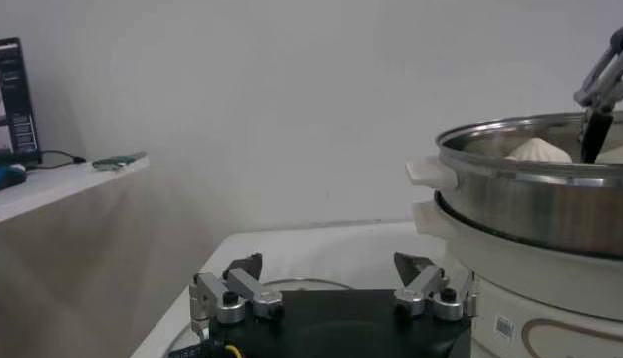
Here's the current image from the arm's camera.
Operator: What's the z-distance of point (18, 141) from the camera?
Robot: 0.664 metres.
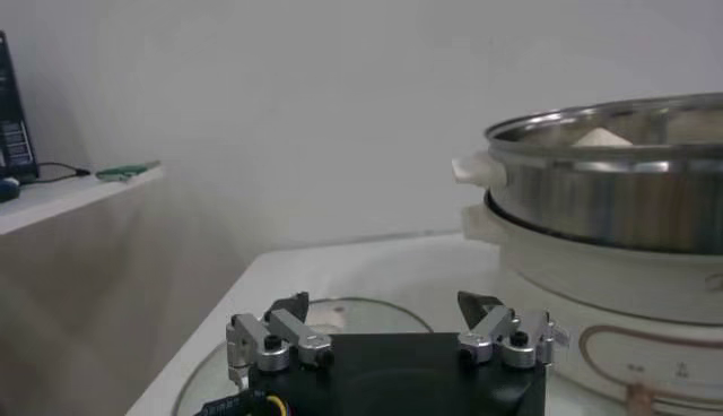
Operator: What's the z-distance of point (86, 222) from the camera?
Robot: 0.781 metres.
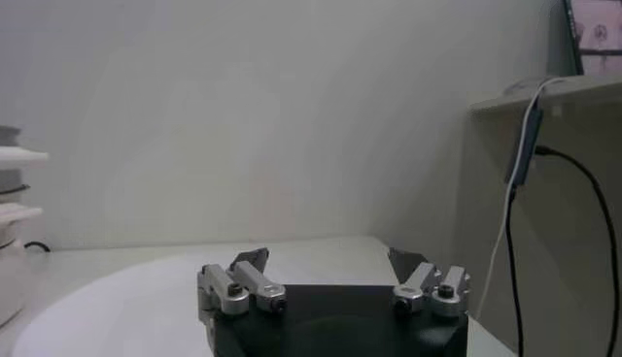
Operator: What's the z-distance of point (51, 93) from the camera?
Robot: 0.586 metres.
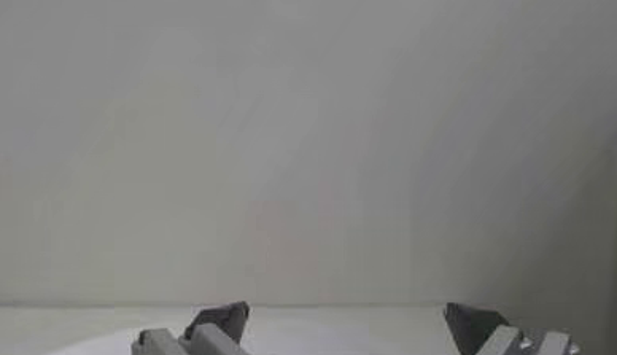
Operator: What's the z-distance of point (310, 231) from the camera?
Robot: 0.681 metres.
